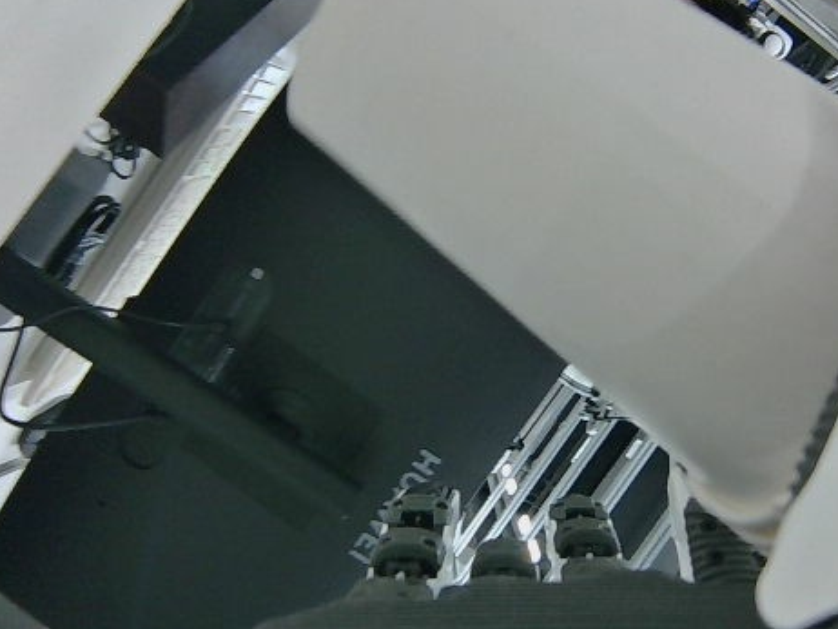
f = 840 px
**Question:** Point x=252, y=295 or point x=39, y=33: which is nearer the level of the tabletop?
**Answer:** point x=39, y=33

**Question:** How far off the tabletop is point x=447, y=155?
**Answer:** about 0.201 m

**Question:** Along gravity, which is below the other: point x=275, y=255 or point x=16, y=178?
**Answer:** point x=16, y=178

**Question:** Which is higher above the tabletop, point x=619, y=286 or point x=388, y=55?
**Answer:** point x=619, y=286

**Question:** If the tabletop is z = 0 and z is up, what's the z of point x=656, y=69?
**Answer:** about 0.218 m

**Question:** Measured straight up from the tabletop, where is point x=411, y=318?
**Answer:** about 0.215 m

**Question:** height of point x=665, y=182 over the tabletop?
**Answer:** about 0.227 m

